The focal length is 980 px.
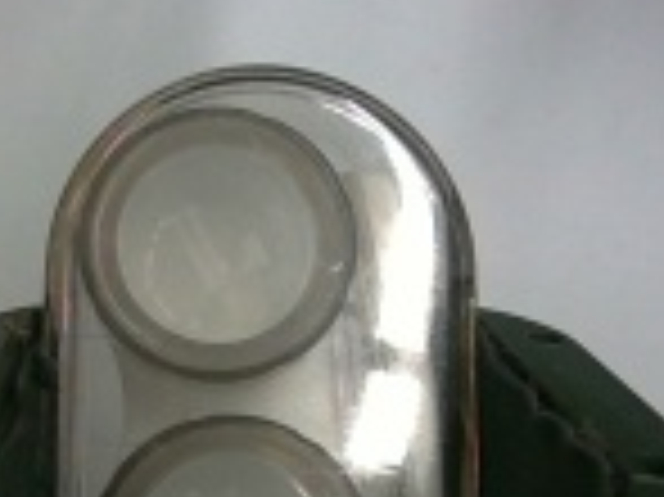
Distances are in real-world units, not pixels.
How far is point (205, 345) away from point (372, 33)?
22.1 cm

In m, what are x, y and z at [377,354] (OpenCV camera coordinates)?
(0.004, 0.009, 0.084)

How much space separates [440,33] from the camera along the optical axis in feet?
0.951

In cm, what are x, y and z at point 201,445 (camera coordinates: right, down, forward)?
(-1.1, 1.6, 7.9)

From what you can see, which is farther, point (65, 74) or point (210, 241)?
point (65, 74)

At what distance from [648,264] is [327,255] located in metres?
0.195

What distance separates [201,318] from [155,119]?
0.018 metres

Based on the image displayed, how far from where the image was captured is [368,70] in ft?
0.932

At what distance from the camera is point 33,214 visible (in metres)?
0.261

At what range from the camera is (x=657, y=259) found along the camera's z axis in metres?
0.263

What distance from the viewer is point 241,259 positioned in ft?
0.271

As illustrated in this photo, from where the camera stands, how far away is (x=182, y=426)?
80 mm

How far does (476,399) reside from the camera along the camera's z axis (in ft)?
0.286

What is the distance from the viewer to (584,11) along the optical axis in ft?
0.966

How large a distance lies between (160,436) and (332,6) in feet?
0.752

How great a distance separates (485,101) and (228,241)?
0.208 meters

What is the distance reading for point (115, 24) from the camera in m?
0.288

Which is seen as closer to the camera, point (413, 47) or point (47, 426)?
point (47, 426)

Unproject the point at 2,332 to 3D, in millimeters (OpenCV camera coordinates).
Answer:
(-30, 8, 87)

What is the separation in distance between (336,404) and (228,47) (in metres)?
0.218
